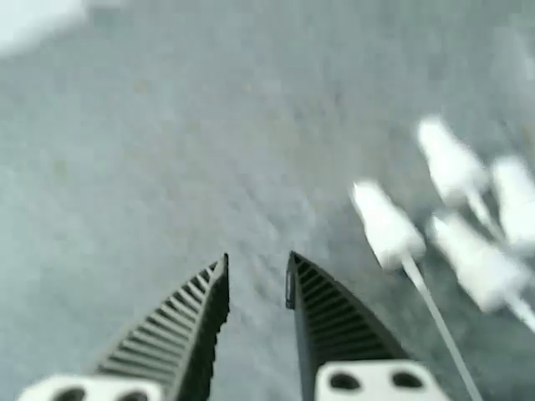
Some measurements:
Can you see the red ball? no
How wide do my fingers need to spread to hold the white spray tops at column 386, row 226 in millimeters? No need to be exact. Digits only. 20
